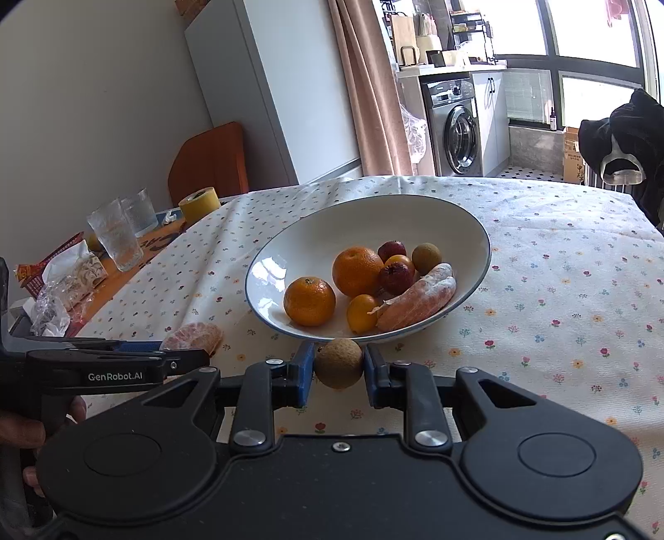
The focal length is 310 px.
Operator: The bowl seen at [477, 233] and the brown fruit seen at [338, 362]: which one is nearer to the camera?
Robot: the brown fruit
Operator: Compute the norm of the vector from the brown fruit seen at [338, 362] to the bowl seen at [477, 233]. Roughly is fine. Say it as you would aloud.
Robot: one hundred seventy-six millimetres
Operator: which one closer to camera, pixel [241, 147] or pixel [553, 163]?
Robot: pixel [241, 147]
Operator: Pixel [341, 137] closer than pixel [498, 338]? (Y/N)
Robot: N
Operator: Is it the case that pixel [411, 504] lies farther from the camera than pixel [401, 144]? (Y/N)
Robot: N
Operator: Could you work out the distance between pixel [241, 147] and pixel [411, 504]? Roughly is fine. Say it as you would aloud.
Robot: one thousand one hundred seventy-six millimetres
